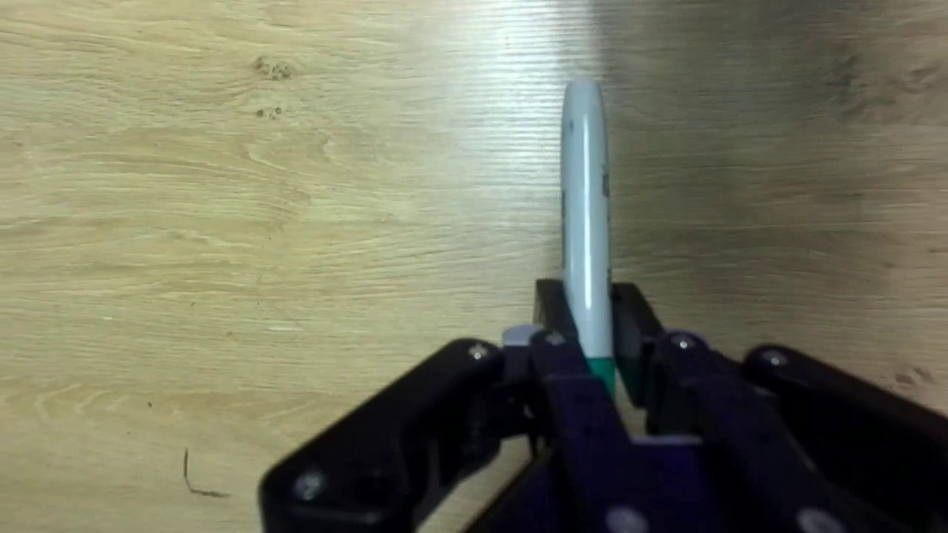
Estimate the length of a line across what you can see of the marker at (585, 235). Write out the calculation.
Actual size: about 1.4 cm
Edges: (562, 236), (608, 235)
Size in pixels = sqrt((608 - 562)^2 + (236 - 235)^2) = 46 px
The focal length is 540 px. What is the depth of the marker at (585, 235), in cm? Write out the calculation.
Distance = focal length * actual size / size in pixels = 540 * 1.4 / 46 = 16.4 cm
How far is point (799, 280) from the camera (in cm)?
29.7
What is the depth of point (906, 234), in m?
0.29
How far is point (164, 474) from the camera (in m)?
0.33
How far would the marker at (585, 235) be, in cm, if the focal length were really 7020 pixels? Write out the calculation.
Distance = focal length * actual size / size in pixels = 7020 * 1.4 / 46 = 213.7 cm
